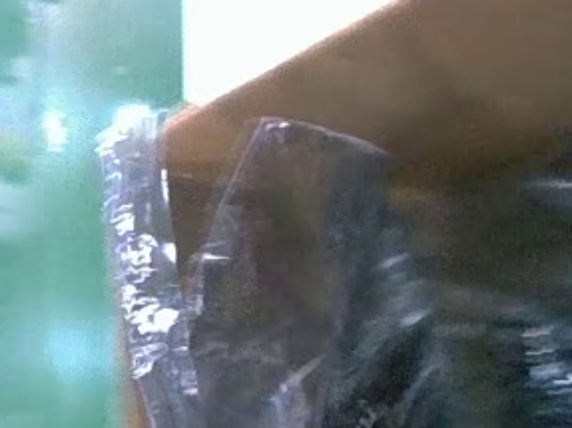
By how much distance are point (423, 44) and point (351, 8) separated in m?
0.23

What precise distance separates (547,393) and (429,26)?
0.525 ft

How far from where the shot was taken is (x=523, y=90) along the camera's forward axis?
0.24 metres

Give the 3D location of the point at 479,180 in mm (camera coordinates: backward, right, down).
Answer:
(-323, 76, -13)

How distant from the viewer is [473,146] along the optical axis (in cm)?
29.1

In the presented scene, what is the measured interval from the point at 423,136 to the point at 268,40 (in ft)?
0.76

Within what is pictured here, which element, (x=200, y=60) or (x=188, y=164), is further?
(x=200, y=60)

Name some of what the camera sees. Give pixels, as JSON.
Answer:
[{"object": "packaging", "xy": [357, 405]}]

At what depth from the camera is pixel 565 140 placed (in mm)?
287

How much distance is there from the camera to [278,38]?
1.569ft

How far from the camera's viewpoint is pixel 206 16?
542 millimetres

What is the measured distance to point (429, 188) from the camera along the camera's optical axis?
336 millimetres

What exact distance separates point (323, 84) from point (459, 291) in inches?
5.31

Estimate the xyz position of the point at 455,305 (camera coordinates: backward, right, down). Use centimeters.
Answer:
(-33.1, 6.9, 3.8)

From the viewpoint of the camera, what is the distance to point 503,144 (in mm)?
290

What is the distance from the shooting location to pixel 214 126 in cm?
25.6
